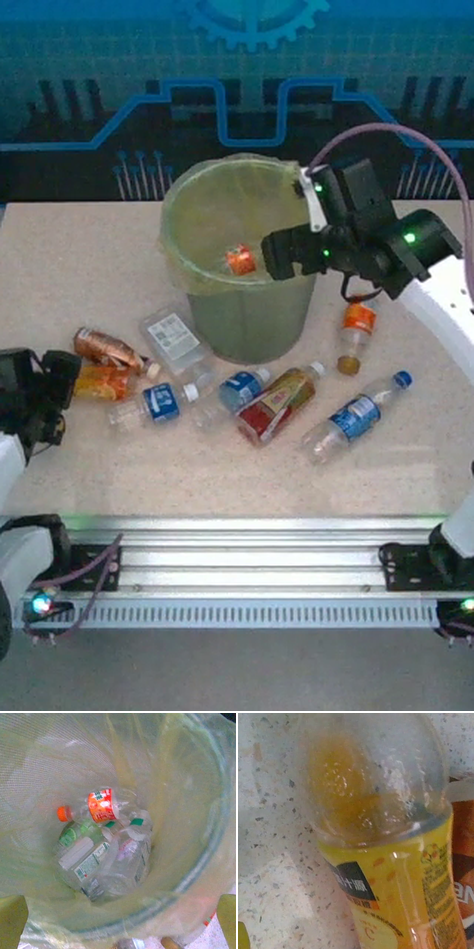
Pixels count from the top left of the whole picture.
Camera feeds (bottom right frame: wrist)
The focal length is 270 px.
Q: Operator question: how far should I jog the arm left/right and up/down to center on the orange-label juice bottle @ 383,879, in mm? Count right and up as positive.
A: [1, 12]
